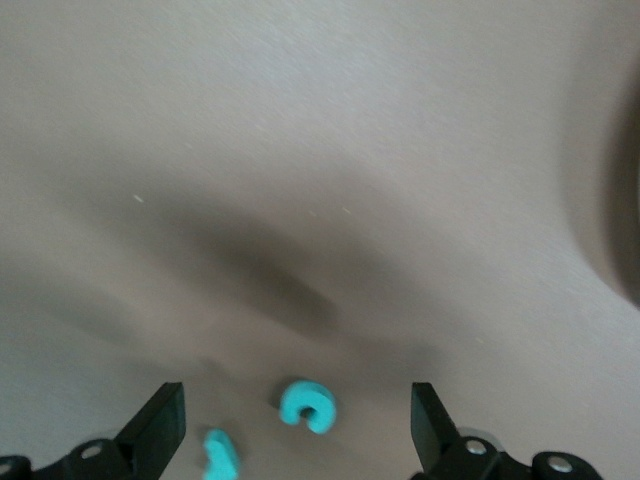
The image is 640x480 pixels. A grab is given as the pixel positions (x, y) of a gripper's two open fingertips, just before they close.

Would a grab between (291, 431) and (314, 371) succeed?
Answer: Yes

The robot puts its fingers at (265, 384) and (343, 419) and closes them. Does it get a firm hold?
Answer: No

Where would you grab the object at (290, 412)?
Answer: [[274, 451], [348, 354]]

